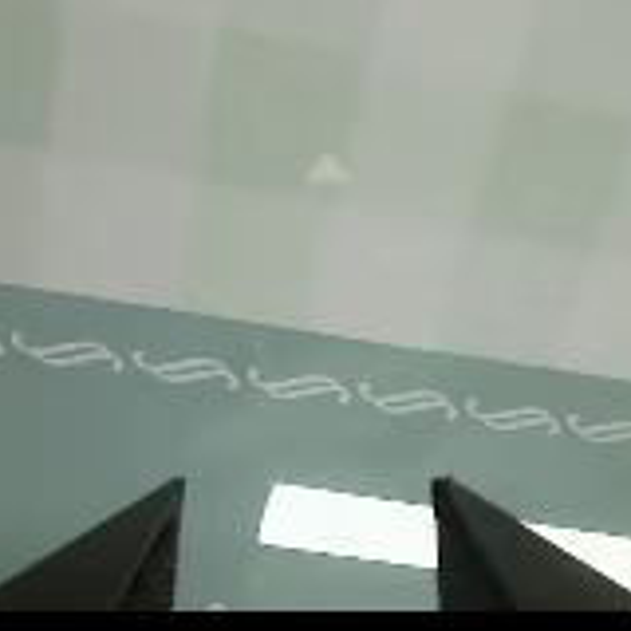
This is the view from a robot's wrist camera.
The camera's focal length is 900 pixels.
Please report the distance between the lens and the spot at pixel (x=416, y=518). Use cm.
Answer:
It's roughly 32.5 cm from the lens.
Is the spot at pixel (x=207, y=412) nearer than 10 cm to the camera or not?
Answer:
Nope.
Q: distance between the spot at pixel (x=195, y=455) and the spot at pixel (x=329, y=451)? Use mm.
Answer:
It comes to 46 mm.
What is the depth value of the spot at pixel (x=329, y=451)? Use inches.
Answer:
Close to 12.2 in.
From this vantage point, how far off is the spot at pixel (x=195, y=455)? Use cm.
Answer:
Estimated at 30.5 cm.
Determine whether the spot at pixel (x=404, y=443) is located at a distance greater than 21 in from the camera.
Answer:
Nope.
